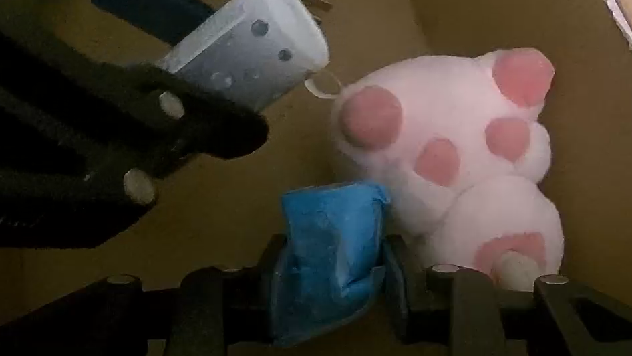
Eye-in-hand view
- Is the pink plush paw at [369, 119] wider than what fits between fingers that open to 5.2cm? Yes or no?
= No
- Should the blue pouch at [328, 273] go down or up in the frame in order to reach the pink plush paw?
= up
